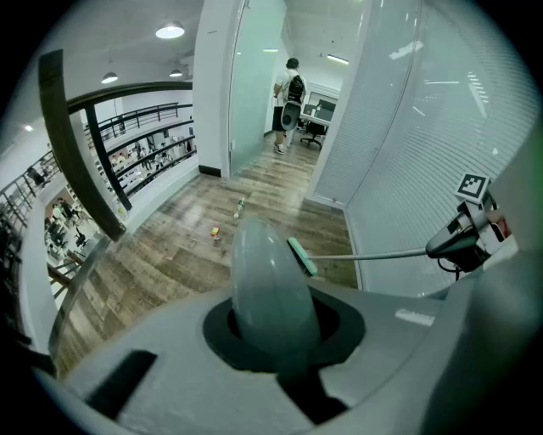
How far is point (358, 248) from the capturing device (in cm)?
89.4

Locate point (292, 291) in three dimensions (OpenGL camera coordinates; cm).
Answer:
(0.9, -4.4, -6.8)

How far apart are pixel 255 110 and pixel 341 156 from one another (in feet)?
3.86

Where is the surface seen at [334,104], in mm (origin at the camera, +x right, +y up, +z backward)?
(1344, 2549, -2244)

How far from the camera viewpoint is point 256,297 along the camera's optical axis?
6.4cm

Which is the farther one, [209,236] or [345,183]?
[345,183]

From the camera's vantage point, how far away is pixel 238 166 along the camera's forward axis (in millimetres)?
1478

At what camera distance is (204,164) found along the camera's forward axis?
128.2 cm

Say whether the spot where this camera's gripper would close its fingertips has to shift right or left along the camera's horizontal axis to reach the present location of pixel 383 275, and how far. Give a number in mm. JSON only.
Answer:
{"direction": "right", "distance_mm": 613}

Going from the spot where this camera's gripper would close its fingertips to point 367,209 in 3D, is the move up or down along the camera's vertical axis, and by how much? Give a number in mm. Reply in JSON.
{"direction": "up", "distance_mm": 105}

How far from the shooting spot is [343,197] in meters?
1.24

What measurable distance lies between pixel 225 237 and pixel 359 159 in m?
1.25

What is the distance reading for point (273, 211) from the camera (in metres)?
1.10

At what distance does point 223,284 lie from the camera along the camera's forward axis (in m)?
0.63

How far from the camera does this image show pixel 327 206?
50.88 inches

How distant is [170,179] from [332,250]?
62.82 inches

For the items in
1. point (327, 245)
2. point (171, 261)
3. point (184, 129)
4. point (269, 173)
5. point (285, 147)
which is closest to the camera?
point (171, 261)

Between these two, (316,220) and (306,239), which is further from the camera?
(316,220)

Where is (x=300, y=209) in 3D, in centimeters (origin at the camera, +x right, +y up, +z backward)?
(23.1, 5.9, -118.4)

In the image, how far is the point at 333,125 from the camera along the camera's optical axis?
82.9 centimetres

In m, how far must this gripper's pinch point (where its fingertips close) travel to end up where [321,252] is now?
0.87

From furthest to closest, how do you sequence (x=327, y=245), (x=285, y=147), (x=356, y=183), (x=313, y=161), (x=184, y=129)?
(x=184, y=129), (x=285, y=147), (x=313, y=161), (x=356, y=183), (x=327, y=245)

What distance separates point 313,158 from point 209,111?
203.2 cm

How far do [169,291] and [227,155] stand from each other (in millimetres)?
1232

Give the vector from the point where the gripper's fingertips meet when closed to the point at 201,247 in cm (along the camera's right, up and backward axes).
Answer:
(-49.0, -15.3, -63.9)

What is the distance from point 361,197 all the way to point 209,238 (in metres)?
1.29
